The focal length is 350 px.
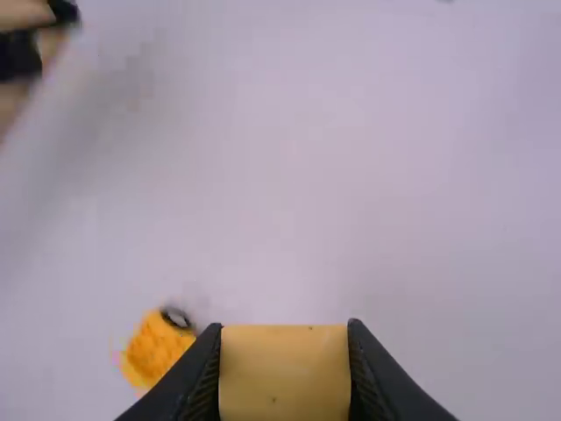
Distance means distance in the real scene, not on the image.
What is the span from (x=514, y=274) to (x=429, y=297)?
64 millimetres

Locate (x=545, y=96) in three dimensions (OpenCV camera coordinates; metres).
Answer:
(0.214, -0.095, 0.275)

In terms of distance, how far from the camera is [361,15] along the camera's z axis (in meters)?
0.326

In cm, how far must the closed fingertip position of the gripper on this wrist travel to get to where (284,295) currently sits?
19.5

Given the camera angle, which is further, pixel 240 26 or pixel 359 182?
pixel 240 26

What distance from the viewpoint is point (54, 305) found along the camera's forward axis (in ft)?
1.092

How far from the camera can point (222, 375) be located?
3.24 inches

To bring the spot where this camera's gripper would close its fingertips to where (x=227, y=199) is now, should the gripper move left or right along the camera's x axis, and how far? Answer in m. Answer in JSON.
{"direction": "left", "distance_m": 0.050}

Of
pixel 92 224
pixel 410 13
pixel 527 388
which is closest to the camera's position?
pixel 527 388

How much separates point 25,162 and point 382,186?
38.0 centimetres

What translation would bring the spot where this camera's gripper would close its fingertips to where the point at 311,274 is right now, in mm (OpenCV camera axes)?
(24, 15, 191)

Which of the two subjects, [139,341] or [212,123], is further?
[212,123]

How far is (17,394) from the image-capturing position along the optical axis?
322mm

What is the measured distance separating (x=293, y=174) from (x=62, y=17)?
0.206 meters

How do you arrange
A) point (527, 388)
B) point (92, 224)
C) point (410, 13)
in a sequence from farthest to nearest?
point (92, 224) > point (410, 13) > point (527, 388)

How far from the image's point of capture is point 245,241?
304 millimetres

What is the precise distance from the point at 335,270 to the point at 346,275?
0.033 feet

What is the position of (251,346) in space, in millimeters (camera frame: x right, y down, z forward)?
(-8, 33, 85)

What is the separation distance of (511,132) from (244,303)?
0.261 m

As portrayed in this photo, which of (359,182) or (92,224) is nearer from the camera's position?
(359,182)

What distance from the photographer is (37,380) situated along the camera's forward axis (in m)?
0.321

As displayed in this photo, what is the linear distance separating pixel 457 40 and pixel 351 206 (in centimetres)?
17.6

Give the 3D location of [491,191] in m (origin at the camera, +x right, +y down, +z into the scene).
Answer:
(0.165, -0.018, 0.269)

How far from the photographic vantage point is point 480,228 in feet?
0.871

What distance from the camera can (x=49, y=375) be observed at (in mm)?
319

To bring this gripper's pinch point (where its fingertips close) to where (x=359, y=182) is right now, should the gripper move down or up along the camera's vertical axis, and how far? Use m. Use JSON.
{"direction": "up", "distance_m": 0.062}

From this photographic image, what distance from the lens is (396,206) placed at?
0.926 feet
